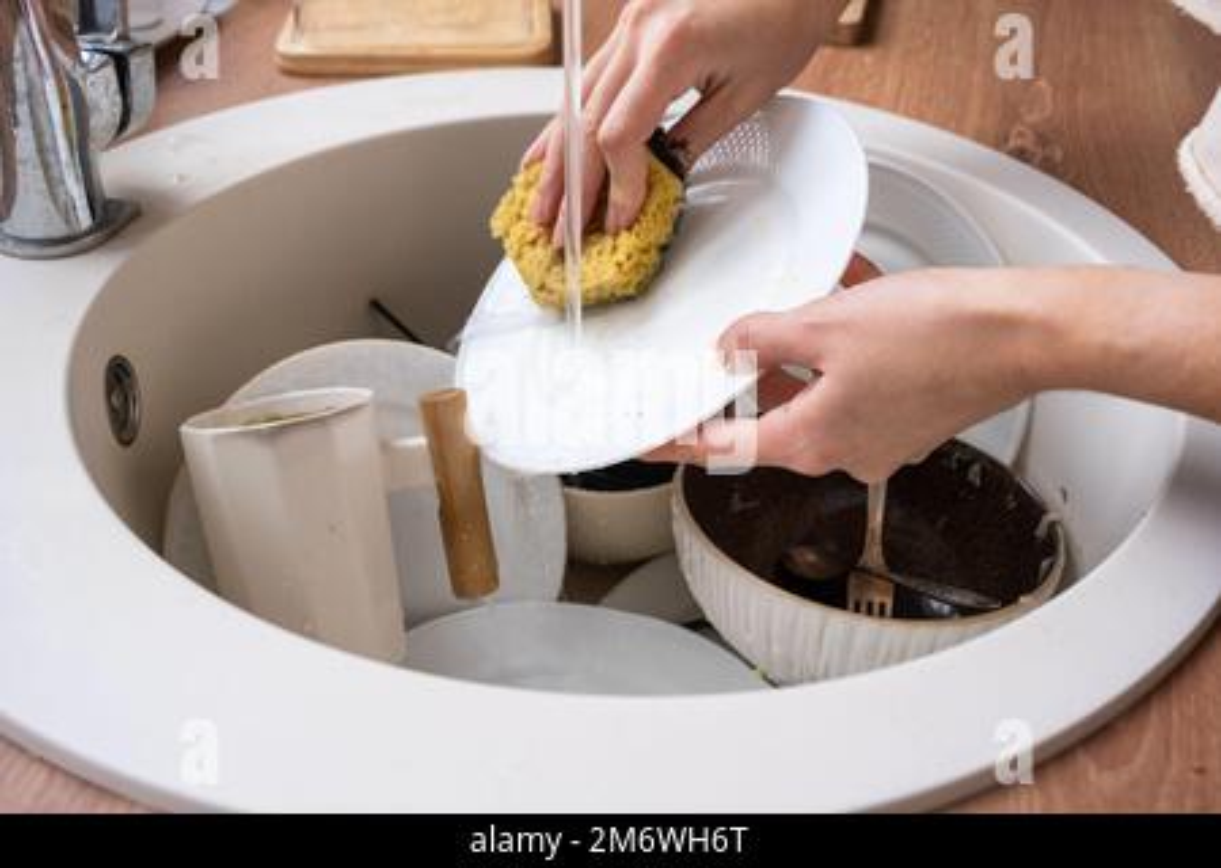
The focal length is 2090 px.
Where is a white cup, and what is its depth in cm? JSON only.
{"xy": [305, 514], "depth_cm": 105.1}
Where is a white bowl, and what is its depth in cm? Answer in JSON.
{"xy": [812, 622], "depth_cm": 103.5}
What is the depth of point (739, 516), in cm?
117.2
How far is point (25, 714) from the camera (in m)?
0.876
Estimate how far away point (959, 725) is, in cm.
87.8
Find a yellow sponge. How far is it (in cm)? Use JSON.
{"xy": [598, 248], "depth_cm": 112.9}
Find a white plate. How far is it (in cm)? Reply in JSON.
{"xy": [676, 326], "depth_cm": 111.0}
